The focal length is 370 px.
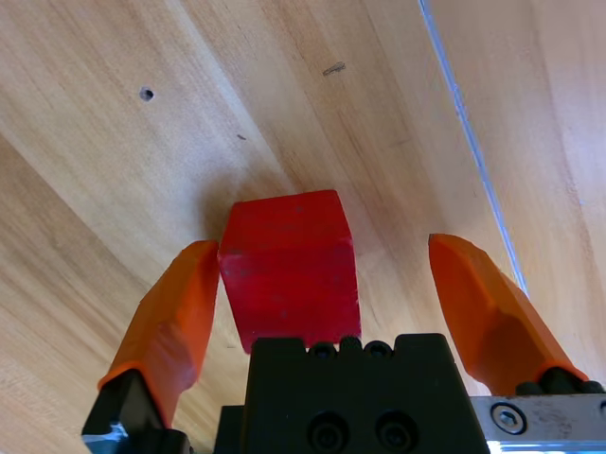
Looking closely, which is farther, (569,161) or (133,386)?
(569,161)

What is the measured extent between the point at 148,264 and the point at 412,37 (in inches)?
5.14

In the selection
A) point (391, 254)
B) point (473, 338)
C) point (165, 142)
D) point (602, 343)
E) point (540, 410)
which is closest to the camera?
point (540, 410)

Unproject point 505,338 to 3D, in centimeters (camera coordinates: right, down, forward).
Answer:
(5.3, 2.8, 9.6)

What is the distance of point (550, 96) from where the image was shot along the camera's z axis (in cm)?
13.0

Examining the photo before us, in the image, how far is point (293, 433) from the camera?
0.06 m

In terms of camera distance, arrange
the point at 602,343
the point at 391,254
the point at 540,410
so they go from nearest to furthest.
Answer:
the point at 540,410 → the point at 391,254 → the point at 602,343

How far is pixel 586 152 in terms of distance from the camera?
0.14m

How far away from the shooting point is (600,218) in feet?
0.50

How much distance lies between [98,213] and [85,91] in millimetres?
45

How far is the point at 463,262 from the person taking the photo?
115 mm

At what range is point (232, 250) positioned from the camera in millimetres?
108

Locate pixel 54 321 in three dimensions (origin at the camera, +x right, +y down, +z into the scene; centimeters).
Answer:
(-11.1, 4.1, 16.6)

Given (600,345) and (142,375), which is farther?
(600,345)

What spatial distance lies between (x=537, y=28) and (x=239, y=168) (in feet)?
0.36

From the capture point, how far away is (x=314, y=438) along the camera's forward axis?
6.3 cm

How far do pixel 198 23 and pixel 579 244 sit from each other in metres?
0.17

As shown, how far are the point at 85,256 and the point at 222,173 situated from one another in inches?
2.71

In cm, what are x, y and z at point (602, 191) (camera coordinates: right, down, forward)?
(12.0, -1.5, 14.8)

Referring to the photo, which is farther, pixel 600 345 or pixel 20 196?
pixel 600 345

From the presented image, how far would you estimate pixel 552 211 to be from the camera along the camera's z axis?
15.1 centimetres

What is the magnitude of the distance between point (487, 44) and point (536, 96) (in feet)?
0.09

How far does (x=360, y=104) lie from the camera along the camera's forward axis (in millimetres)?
129
